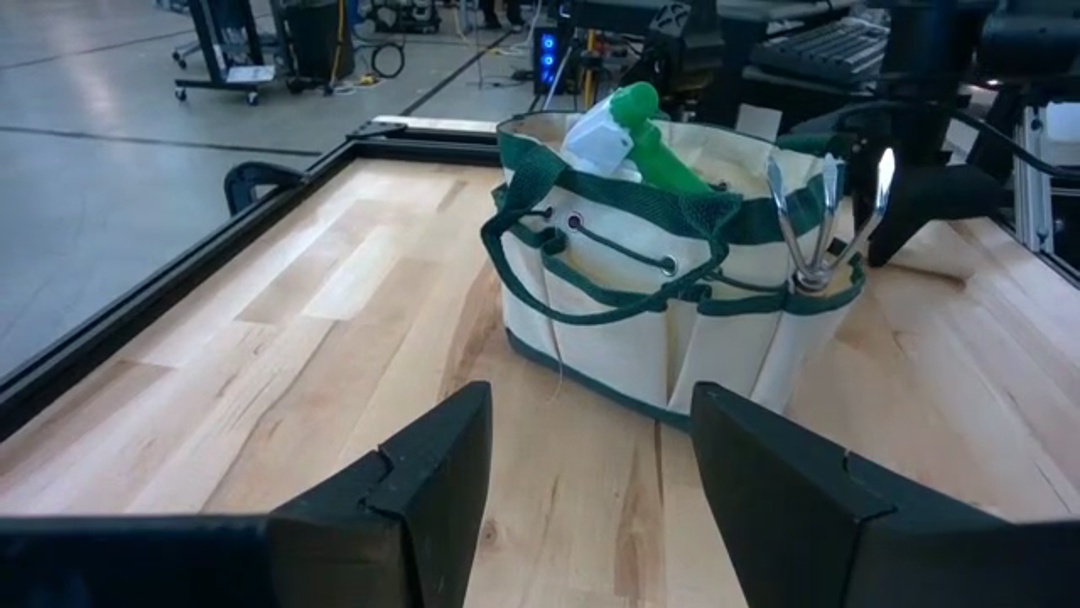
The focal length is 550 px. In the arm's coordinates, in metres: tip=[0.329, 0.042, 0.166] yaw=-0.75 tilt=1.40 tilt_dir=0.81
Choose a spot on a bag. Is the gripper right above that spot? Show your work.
Bag: at (653, 304)
Going straight down, the gripper lands: below the image
Gap right in the image ≈ 0.045 m
Gap up in the image ≈ 0.148 m
Image right, in the arm's axes = (cos(yaw), sin(yaw)) = (cos(-0.75), sin(-0.75)) = (0.732, -0.682)
Image up, in the arm's axes = (-sin(yaw), cos(yaw)) = (0.682, 0.732)
Move = gap right × image right + gap up × image up = 0.045 × (0.732, -0.682) + 0.148 × (0.682, 0.732) = (0.134, 0.078) m
Target = tip + move = (0.329, 0.042) + (0.134, 0.078) = (0.463, 0.120) m
Length of the move = √(0.134² + 0.078²) = 0.155 m
Lined up (within 0.02 m)? 0.155 ≥ 0.02, so no
